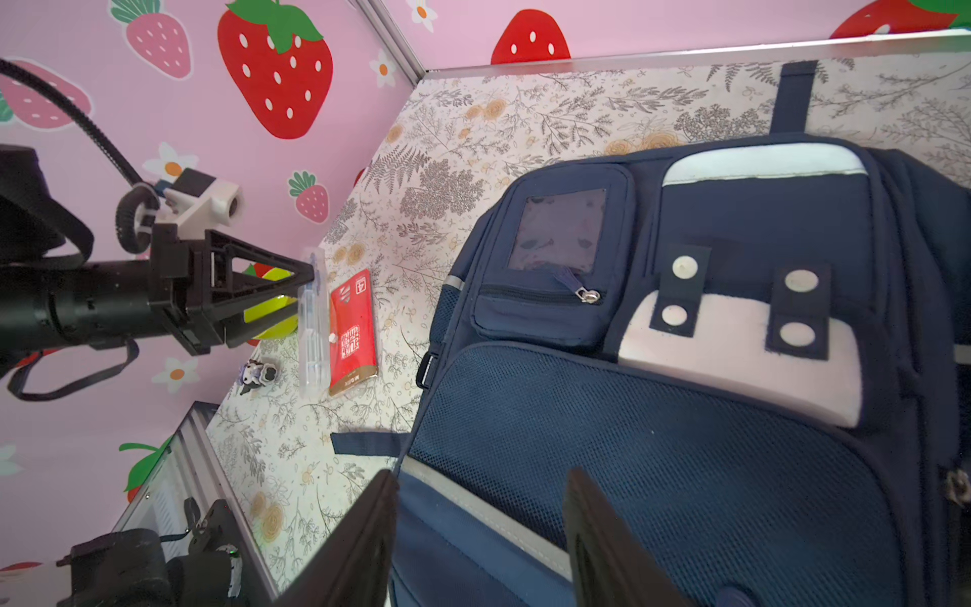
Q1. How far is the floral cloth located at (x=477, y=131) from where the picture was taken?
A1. It's about 523 mm away.

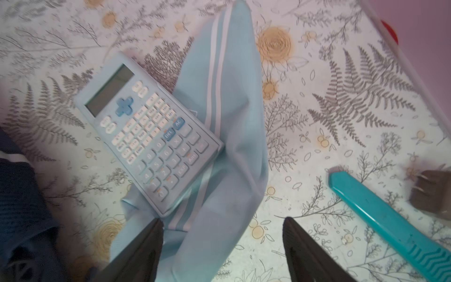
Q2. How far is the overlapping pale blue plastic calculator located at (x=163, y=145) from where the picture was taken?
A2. It's about 153 mm away.

